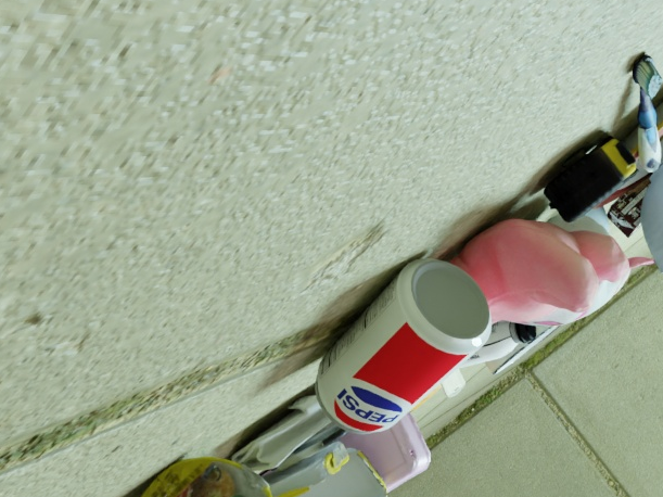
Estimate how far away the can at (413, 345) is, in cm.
66.7
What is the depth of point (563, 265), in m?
0.717
